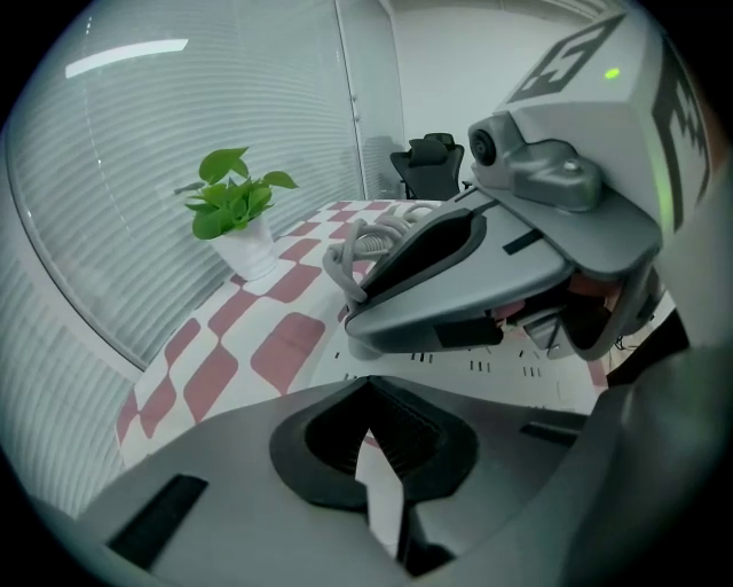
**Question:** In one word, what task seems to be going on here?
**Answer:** Unclear

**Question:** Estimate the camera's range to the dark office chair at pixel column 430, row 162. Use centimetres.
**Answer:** 93.4 cm

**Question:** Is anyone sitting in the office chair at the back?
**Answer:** No, it's empty.

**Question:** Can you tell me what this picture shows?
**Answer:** A fisheye view from a gripper shows another grey and white gripper device with a camera over a table with a checkered covering, with a potted plant, a coiled cable, window blinds and an office chair around it.

